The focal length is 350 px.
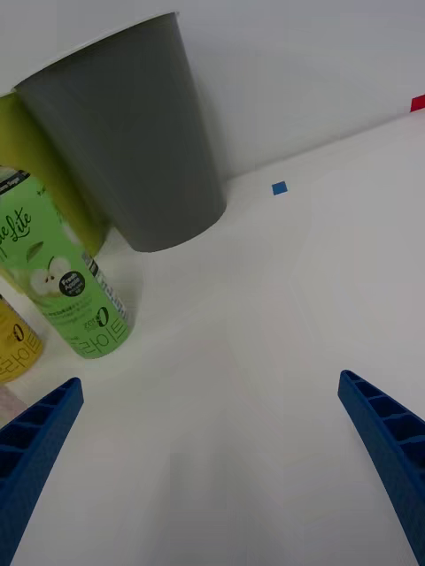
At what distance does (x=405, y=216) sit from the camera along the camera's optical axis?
12.70 inches

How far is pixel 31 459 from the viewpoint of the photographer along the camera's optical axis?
0.327 feet

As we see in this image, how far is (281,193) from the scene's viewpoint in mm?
459

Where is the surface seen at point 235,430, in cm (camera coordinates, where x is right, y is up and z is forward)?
(1.5, -9.1, 21.6)

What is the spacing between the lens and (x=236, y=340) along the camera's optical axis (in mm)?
277

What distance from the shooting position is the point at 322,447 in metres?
0.19

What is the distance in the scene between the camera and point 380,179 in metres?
0.39

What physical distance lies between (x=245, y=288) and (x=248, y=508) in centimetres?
18.6

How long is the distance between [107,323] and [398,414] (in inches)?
9.86

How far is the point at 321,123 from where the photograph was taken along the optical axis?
0.52m

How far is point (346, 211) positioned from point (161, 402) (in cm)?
26.7

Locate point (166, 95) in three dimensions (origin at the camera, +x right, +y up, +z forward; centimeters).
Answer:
(-4.7, 19.9, 36.3)

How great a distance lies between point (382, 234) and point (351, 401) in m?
0.23

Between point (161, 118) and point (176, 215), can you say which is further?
point (176, 215)

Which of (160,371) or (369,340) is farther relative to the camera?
(160,371)

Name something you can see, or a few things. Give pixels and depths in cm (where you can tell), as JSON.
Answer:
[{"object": "gray bin", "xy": [133, 133], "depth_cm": 36.5}, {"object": "light green bin", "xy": [35, 168]}]

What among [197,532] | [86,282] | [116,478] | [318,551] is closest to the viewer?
[318,551]

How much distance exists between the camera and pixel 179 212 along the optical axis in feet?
1.40
